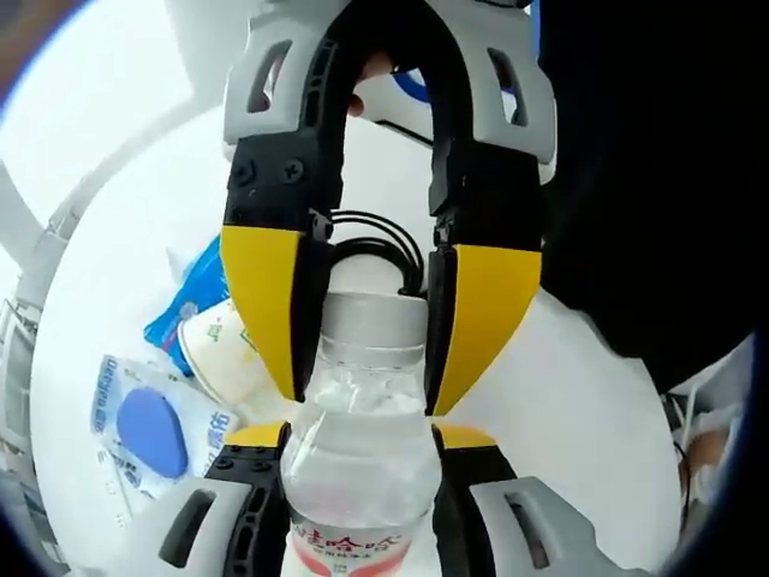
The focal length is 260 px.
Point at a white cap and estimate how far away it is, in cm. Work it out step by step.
Position in the image: (369, 321)
Edge pixels: (373, 347), (376, 294)
Apparent size = √((376 - 373)² + (347 - 294)²) = 53 px
Actual size ≈ 1.5 cm
Distance from the camera = focal length · actual size / apparent size = 260 · 1.5 / 53 = 7.4 cm
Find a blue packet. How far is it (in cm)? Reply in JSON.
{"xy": [204, 289], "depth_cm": 19.0}
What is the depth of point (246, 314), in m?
0.061
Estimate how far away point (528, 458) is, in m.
0.143
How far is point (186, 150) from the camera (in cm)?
55.3
